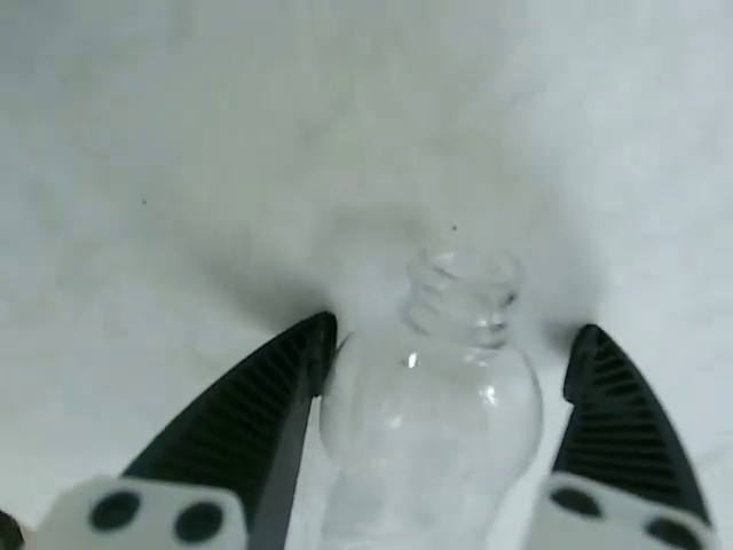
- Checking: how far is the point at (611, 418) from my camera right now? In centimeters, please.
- 9.7 cm.
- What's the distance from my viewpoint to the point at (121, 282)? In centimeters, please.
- 12.9 cm.
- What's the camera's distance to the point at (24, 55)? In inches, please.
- 4.2 in.
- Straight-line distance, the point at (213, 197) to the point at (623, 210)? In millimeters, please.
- 93 mm.
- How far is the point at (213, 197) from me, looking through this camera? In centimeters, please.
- 11.9 cm.
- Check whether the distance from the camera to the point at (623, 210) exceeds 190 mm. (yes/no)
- No.
